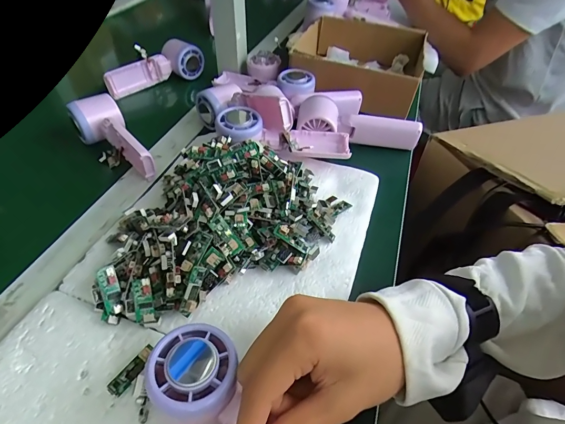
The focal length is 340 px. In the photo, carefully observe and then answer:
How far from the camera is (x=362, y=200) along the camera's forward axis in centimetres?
39.8

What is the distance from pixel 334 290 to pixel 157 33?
3.552 feet

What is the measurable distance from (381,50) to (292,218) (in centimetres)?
47.9

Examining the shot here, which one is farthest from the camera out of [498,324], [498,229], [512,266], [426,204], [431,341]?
[426,204]

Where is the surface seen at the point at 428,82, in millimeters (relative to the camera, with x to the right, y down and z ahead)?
(415, -369, 972)

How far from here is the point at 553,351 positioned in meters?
0.278

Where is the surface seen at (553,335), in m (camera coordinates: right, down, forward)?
(0.218, 0.100, 0.276)

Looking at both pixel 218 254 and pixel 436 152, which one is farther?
pixel 436 152

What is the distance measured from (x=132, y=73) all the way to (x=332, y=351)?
547 millimetres

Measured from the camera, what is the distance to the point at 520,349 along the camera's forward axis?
27.5 cm

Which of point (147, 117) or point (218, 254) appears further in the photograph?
point (147, 117)

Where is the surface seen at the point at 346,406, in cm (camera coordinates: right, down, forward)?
(3.6, 11.1, 19.5)

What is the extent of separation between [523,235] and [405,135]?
0.186m

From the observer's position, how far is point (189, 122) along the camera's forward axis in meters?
0.501

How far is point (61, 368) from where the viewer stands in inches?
10.19

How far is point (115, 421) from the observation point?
0.778 ft

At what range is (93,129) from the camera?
442mm

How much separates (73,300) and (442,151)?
0.496 metres

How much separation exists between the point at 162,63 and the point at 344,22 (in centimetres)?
36.8

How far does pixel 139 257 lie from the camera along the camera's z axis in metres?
0.306

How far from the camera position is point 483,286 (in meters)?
0.261

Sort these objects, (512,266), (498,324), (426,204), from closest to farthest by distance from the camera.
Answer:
1. (498,324)
2. (512,266)
3. (426,204)

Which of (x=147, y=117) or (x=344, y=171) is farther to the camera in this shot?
(x=147, y=117)
